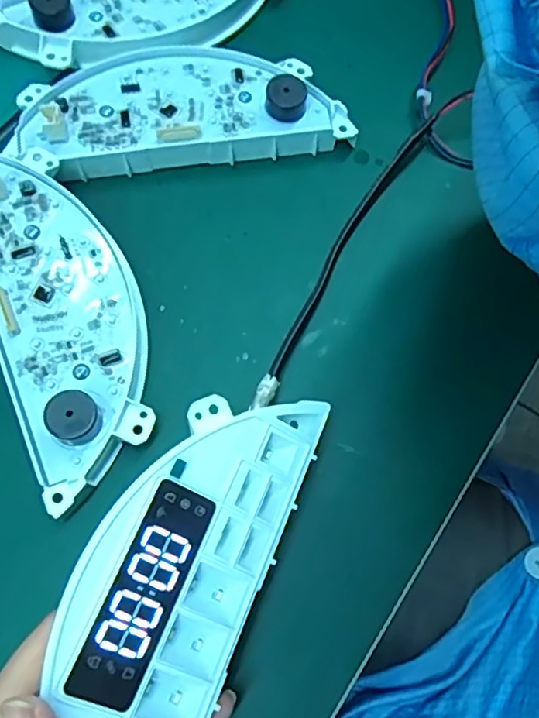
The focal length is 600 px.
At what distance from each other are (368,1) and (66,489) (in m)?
0.341

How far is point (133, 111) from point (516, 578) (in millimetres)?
351

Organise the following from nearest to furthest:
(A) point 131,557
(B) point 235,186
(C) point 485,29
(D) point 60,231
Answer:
1. (C) point 485,29
2. (A) point 131,557
3. (D) point 60,231
4. (B) point 235,186

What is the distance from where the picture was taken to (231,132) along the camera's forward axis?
320 mm

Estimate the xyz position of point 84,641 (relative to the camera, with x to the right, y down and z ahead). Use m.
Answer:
(-0.060, 0.092, 0.194)

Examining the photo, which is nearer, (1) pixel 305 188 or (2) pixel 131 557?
(2) pixel 131 557

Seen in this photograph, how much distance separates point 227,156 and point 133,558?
21.2 centimetres

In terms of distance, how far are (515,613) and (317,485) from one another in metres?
0.186

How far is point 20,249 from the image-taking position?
11.18 inches

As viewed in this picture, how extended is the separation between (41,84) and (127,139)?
57 millimetres

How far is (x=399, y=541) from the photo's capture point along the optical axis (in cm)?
26.0

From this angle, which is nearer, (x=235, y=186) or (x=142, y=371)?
(x=142, y=371)

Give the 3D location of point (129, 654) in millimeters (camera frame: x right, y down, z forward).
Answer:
(-46, 99, 198)

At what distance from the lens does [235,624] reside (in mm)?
218

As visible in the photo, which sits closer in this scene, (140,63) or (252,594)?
(252,594)

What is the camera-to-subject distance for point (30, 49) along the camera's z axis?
339mm

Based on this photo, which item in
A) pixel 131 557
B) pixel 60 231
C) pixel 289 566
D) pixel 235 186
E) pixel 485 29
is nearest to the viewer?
pixel 485 29

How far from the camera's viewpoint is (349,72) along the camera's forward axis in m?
0.355

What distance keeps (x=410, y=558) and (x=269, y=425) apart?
88mm

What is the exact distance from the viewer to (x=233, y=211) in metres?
0.319

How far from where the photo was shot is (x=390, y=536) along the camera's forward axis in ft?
0.856

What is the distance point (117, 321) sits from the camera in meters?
0.276

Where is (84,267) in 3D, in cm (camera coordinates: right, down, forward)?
(-8.5, -4.2, 28.3)
